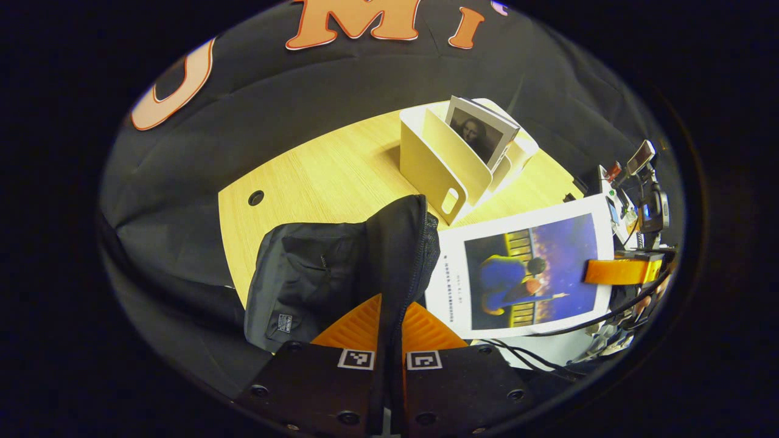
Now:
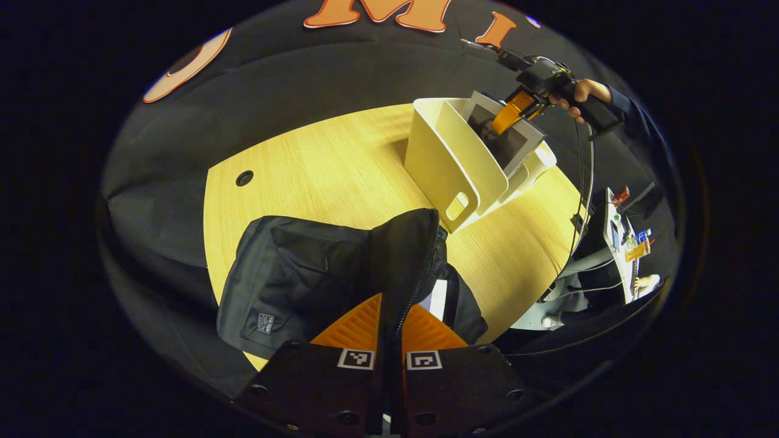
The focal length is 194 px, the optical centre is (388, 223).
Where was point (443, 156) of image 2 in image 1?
[431, 159]
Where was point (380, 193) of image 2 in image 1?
[382, 198]
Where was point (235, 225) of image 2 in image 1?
[254, 241]
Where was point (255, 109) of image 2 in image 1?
[256, 133]
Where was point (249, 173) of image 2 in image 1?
[260, 192]
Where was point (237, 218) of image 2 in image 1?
[255, 235]
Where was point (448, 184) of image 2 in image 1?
[440, 182]
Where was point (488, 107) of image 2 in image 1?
[466, 109]
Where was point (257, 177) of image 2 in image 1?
[267, 196]
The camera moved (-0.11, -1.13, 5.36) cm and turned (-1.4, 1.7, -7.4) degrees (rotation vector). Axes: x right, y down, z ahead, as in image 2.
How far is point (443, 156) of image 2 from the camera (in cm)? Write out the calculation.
In image 1: (431, 159)
Lens distortion: too large to triangulate
Depth ~ 30.2 cm
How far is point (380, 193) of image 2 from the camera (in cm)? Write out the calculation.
In image 1: (382, 198)
Lens distortion: small
Without the rotation = (382, 198) rotated by (1.4, -1.7, 7.4) degrees = (380, 192)
Parallax in y = 192 - 193 = -1 px, too small to triangulate
Depth ~ 42.4 cm
